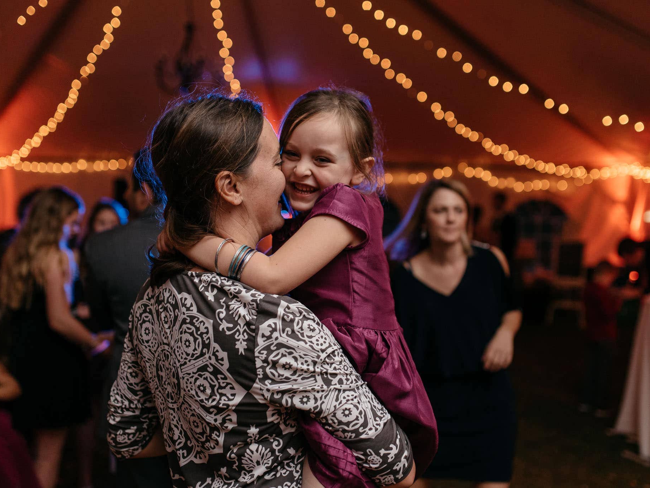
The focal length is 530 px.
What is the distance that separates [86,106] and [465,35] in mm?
3533

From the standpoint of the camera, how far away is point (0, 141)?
1731 mm

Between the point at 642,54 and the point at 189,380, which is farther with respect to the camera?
the point at 642,54

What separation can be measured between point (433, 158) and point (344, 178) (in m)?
8.11

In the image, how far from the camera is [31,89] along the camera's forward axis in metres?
2.15

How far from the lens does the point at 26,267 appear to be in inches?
102

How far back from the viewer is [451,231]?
227 cm

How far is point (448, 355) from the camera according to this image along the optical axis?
2.16 metres

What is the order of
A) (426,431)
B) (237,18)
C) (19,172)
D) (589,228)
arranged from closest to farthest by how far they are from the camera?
(426,431) → (237,18) → (19,172) → (589,228)

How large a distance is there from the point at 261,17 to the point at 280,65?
81cm

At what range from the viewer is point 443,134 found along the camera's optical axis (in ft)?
25.5

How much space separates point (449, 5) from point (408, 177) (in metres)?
5.12

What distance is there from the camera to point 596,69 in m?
4.88

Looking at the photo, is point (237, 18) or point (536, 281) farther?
point (536, 281)

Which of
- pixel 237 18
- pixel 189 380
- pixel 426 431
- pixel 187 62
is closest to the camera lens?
pixel 189 380

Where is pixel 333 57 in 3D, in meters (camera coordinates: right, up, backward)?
(0.09, 1.92, -5.50)

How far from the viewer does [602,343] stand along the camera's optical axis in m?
4.42

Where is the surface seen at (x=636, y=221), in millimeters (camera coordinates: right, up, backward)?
(5163, 377, -8778)

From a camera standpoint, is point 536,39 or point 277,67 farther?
point 277,67

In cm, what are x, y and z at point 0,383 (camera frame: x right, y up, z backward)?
(-140, -60, -232)

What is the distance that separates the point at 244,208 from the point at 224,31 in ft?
15.0

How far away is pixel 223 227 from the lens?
1019mm

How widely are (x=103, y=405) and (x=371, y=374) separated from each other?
4.74 ft
